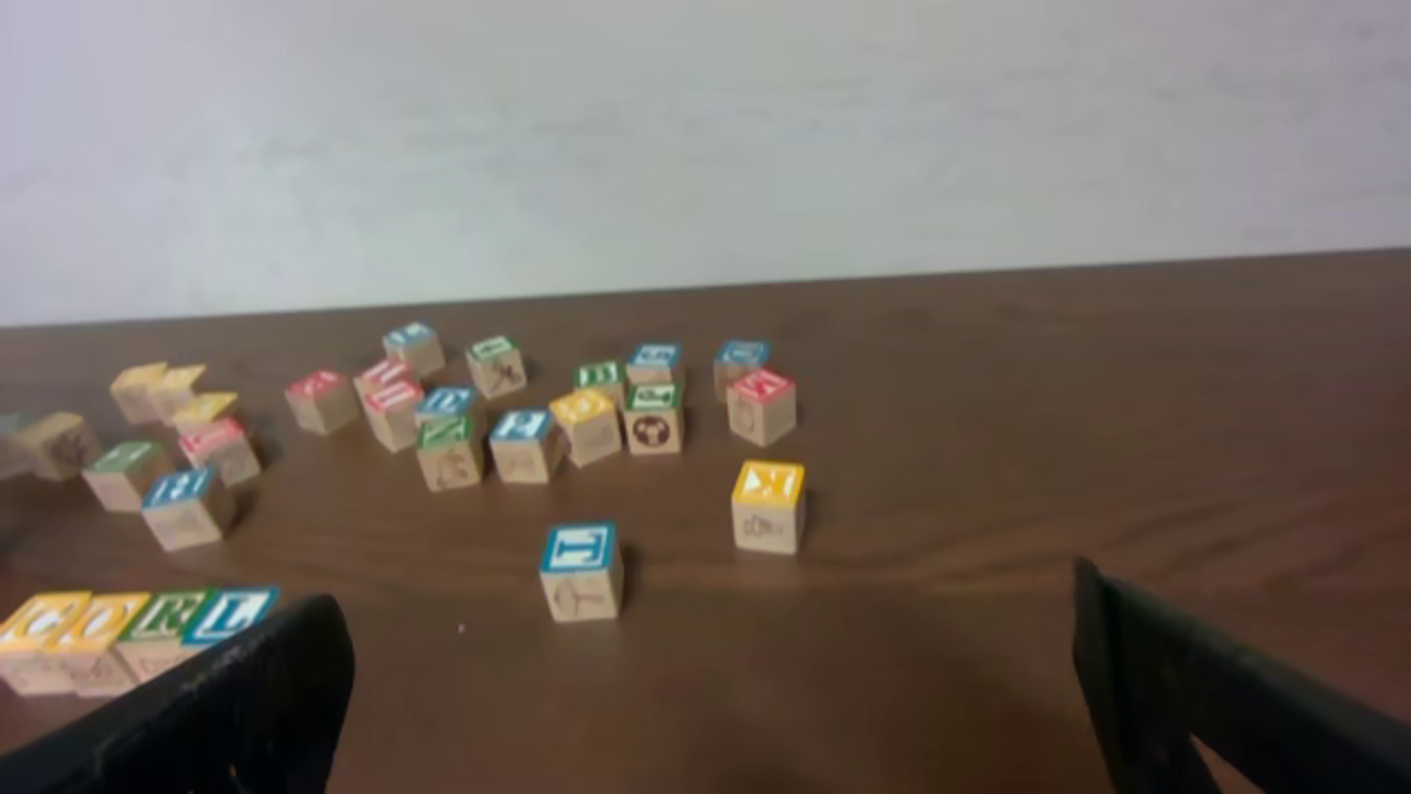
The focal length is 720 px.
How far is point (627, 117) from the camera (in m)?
0.557
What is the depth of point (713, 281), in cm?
62.2
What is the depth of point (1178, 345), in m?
0.464
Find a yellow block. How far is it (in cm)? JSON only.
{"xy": [772, 481], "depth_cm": 33.5}
